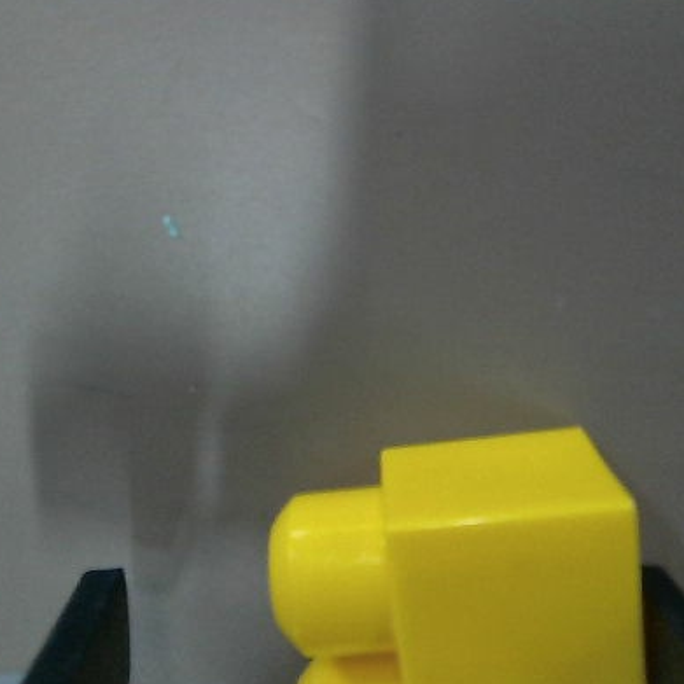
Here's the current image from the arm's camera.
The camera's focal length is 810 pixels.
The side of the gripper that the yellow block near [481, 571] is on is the right.
